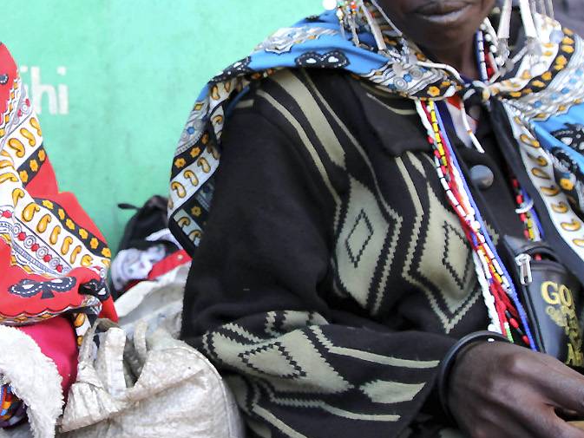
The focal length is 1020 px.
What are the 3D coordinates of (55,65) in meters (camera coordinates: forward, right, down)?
(3.59, -0.85, -0.56)

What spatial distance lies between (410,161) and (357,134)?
10cm

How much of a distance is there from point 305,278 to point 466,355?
0.29 metres

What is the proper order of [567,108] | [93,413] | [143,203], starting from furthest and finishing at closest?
[143,203] > [567,108] > [93,413]

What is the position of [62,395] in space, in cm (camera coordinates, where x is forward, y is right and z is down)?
(167, -38, 30)

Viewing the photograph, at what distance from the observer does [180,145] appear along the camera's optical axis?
2013mm

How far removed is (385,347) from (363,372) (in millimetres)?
53

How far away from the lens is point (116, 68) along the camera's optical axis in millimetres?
3721

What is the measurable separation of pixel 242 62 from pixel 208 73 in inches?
80.0

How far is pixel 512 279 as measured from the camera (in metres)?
1.85

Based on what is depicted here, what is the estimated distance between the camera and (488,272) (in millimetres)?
1820

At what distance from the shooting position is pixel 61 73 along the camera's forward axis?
3599 millimetres

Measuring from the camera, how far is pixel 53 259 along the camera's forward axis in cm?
177

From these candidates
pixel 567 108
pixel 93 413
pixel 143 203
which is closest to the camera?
pixel 93 413

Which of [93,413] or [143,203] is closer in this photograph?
[93,413]

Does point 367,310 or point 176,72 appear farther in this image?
point 176,72

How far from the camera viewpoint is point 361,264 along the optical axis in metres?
1.81

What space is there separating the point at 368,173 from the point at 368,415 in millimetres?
439

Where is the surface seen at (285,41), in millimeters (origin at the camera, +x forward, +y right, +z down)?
(1933, -13, -335)

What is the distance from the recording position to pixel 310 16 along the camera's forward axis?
2.04 metres

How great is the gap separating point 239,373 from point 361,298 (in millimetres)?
247

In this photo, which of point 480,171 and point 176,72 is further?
point 176,72

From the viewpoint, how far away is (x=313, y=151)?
182 cm
